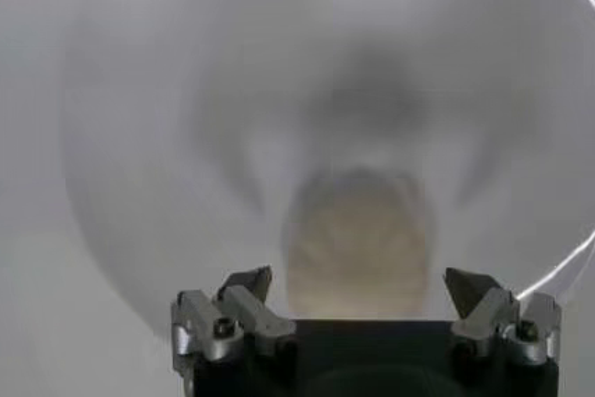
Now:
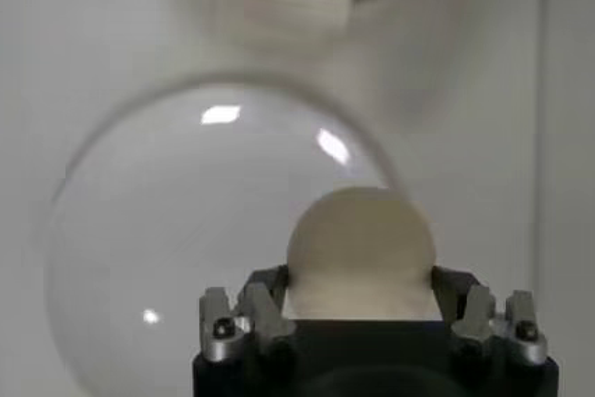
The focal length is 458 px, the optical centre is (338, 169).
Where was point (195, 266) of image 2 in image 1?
[288, 127]
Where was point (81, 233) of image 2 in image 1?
[109, 80]
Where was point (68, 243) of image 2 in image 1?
[92, 95]
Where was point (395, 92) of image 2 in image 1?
out of view
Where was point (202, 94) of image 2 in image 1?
out of view
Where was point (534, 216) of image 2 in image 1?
out of view
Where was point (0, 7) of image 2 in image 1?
out of view
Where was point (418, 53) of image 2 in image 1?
out of view
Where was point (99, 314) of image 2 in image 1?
[152, 204]
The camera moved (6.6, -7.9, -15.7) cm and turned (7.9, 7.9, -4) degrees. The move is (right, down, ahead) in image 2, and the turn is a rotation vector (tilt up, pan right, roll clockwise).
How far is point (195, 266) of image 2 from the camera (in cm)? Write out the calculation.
Match in image 1: (288, 127)
Lens distortion: small
Without the rotation = (288, 127) rotated by (-7.9, -7.9, 4) degrees = (224, 184)
Shift in y = 184 − 266 = -82 px
Pixels from centre = 184 − 169 = 15 px
Depth = (focal length × move down − pixels from centre × move ahead) ÷ shift = (458 × (-7.9) − 15 × (-15.7)) ÷ (-82) = (-3618.2 − (-235.5)) ÷ (-82) = -3382.7 ÷ (-82) = 41.3 cm
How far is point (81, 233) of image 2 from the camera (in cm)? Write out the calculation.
Match in image 1: (109, 80)
Lens distortion: small
Without the rotation = (109, 80) rotated by (-7.9, -7.9, 4) degrees = (35, 121)
Shift in y = 121 − 233 = -112 px
Pixels from centre = 121 − 169 = -48 px
Depth = (focal length × move down − pixels from centre × move ahead) ÷ shift = (458 × (-7.9) − (-48) × (-15.7)) ÷ (-112) = (-3618.2 − 753.6) ÷ (-112) = -4371.8 ÷ (-112) = 39.0 cm
